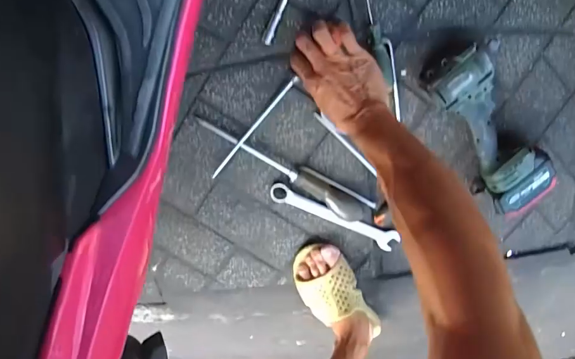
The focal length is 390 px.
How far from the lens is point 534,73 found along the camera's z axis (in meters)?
0.507

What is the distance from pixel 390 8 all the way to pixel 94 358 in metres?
0.518

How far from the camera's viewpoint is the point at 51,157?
0.175 meters

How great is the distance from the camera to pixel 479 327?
20.7 cm

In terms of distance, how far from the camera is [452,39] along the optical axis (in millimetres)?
501

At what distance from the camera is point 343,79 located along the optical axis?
438 mm

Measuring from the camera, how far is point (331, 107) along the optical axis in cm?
45.3

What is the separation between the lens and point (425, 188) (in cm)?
30.2

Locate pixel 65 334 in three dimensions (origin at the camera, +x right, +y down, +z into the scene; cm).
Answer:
(-12.1, 8.4, 17.8)

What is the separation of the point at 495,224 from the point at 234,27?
53.1 cm

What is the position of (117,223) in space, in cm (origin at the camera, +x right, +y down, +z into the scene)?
(-9.9, 2.5, 21.4)

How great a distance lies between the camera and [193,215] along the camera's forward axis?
0.646 metres

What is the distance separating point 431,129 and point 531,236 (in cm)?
30.4

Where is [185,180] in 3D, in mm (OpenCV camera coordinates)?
(-164, 1, 618)

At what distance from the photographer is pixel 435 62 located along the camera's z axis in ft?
1.694
